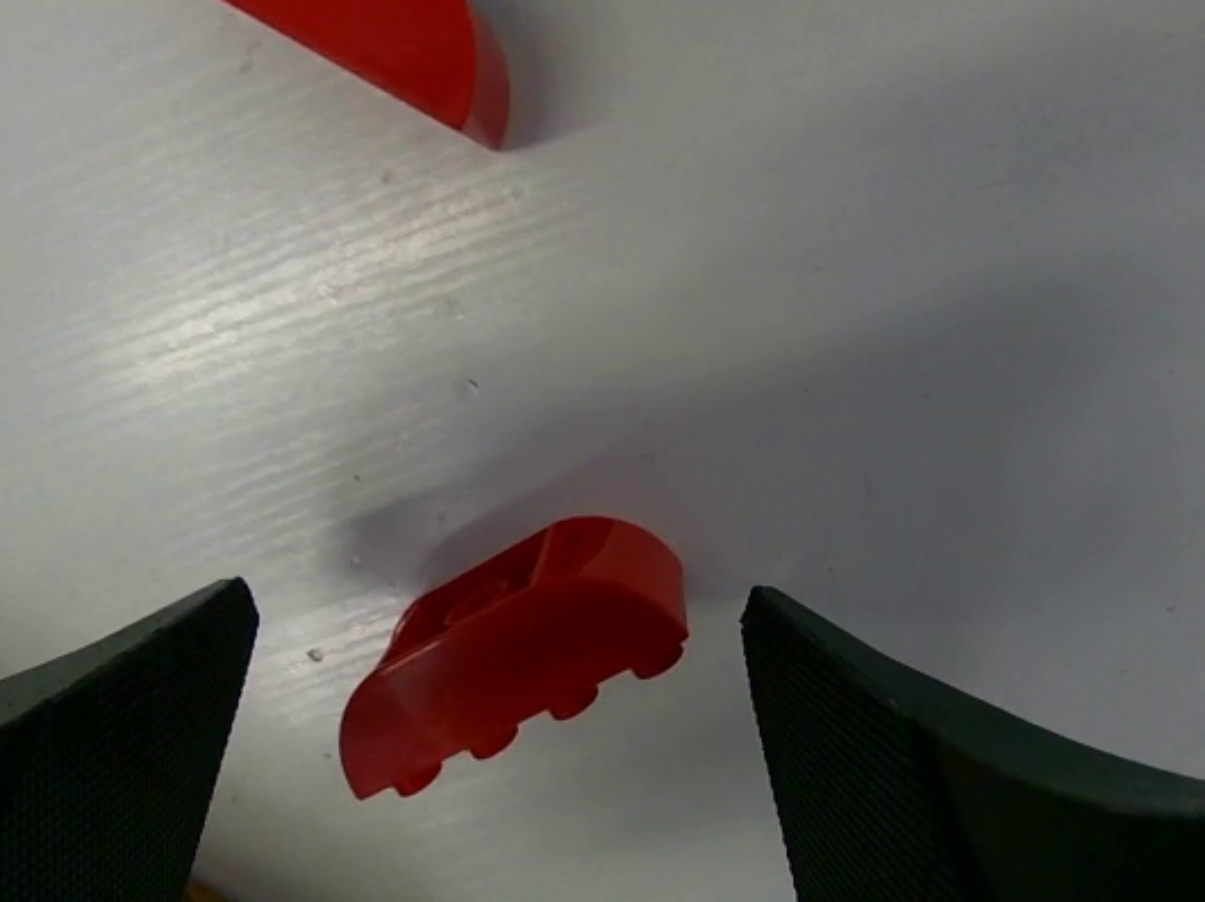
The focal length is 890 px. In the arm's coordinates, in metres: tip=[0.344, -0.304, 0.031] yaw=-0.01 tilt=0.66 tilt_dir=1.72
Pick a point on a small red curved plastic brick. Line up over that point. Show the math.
Small red curved plastic brick: pixel (519, 650)
Spot straight below the gripper: (493, 599)
Gap right in the image ≈ 0.006 m
Gap up in the image ≈ -0.004 m
Image right, in the arm's axes = (cos(yaw), sin(yaw)) = (cos(-0.01), sin(-0.01)) = (1.000, -0.010)
Image up, in the arm's axes = (-sin(yaw), cos(yaw)) = (0.010, 1.000)
Move = gap right × image right + gap up × image up = 0.006 × (1.000, -0.010) + (-0.004) × (0.010, 1.000) = (0.006, -0.004) m
Target = tip + move = (0.344, -0.304) + (0.006, -0.004) = (0.350, -0.308) m
Distance to move = √(0.006² + (-0.004)²) = 0.007 m
Lined up already (within 0.02 m)? 0.007 < 0.02, so yes
